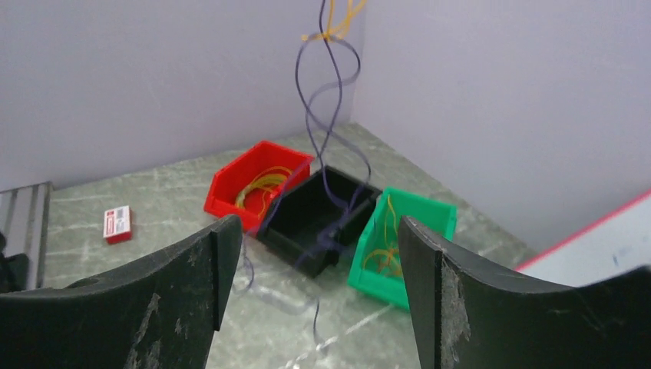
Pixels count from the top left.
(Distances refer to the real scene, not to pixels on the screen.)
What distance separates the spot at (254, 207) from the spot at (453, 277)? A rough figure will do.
I'd say 56 cm.
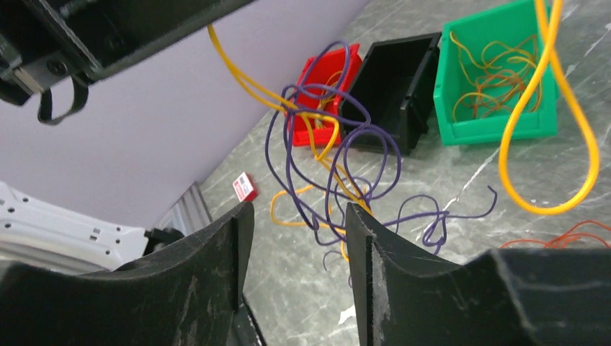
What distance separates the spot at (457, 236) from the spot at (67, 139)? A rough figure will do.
I'd say 71 cm.
